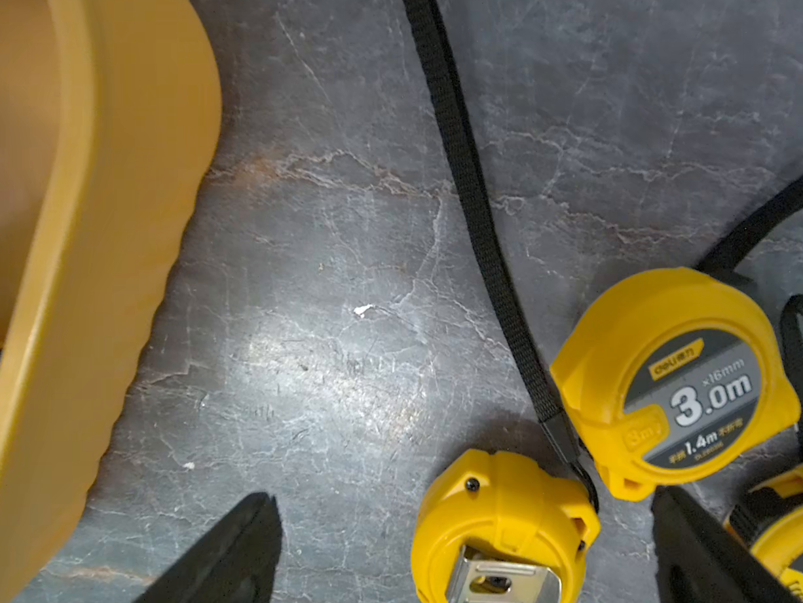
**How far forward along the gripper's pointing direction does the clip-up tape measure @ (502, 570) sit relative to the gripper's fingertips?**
Approx. 2.4 centimetres.

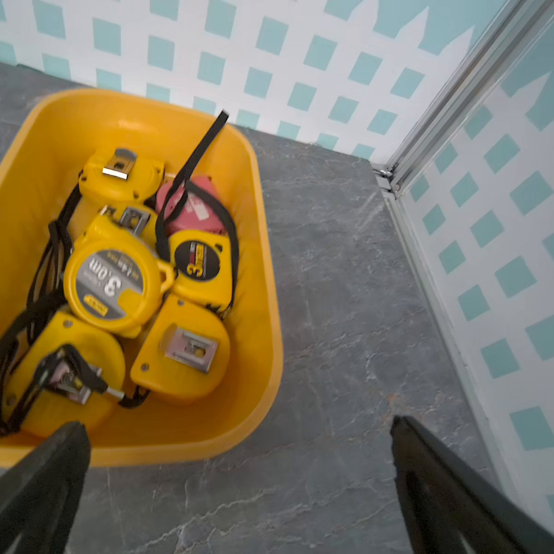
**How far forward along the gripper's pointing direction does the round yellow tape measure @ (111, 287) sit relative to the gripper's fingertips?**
Approx. 10.5 centimetres.

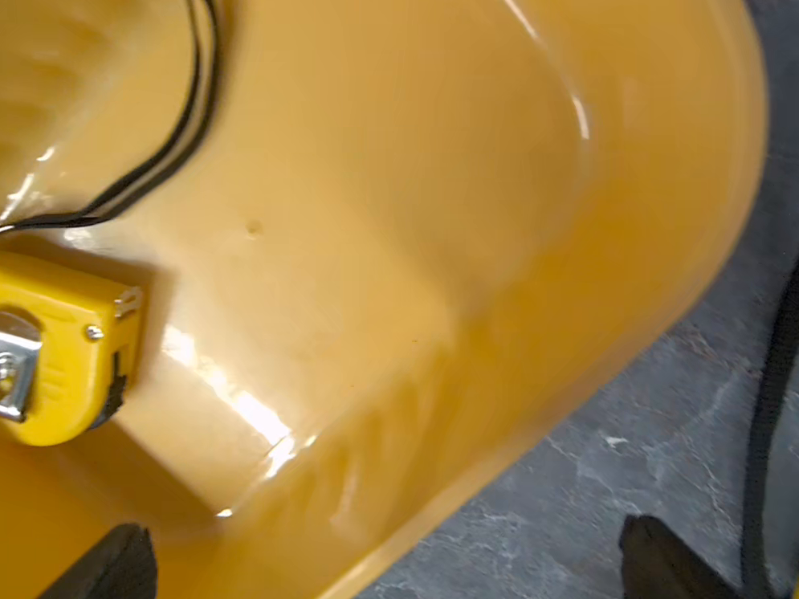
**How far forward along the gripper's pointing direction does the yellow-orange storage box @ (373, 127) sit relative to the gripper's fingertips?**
Approx. 11.0 centimetres.

